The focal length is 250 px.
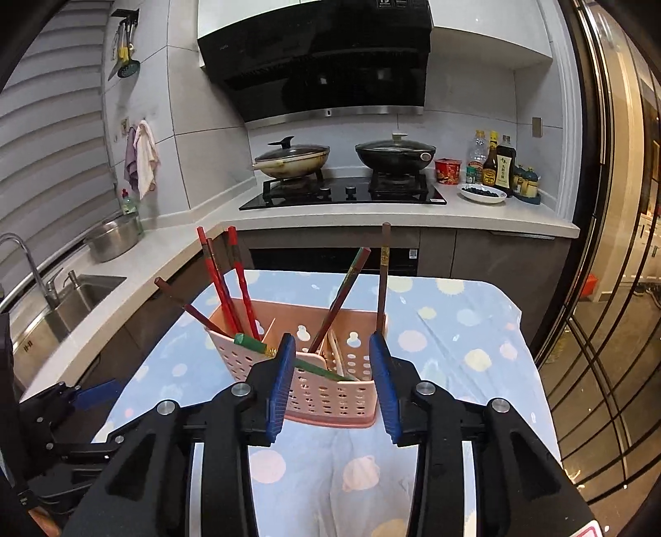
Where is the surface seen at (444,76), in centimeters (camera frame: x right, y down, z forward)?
(54.7, -98.0, 86.5)

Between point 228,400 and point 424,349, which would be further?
point 424,349

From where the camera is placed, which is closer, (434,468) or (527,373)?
(434,468)

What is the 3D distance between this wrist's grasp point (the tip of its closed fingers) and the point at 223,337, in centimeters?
15.0

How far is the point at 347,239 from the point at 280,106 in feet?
2.58

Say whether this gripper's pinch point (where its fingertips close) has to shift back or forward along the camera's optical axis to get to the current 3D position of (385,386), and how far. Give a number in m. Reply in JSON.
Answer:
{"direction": "back", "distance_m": 0.041}

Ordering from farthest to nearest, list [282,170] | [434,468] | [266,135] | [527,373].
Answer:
[266,135]
[282,170]
[527,373]
[434,468]

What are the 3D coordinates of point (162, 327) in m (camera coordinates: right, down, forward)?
(-0.471, 0.137, 0.587)

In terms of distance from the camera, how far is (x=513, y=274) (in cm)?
75.8

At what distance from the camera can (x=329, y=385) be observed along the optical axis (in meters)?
0.23

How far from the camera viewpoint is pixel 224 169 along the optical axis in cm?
103.5

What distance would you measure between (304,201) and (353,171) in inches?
18.51

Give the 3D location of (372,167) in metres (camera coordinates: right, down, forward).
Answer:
(0.156, -0.428, 0.927)

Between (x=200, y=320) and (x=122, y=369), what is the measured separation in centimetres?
46.3

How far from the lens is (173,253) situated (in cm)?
64.8

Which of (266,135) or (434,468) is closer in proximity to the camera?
(434,468)

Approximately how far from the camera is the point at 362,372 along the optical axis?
302 millimetres

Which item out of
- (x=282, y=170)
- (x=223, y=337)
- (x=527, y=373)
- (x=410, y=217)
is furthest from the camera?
(x=282, y=170)

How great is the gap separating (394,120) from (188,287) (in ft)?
3.75

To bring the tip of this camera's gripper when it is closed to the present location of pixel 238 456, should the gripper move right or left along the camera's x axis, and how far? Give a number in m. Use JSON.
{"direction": "left", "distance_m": 0.025}

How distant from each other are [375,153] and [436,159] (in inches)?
18.49

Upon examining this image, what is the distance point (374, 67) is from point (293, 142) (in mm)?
580

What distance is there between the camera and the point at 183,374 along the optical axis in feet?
1.17

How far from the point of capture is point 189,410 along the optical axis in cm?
6.9

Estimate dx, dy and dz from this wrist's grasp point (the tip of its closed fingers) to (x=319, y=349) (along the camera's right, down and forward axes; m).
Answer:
(-0.015, 0.039, 0.134)

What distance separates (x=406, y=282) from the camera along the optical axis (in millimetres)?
518

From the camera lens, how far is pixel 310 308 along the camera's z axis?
0.872 ft
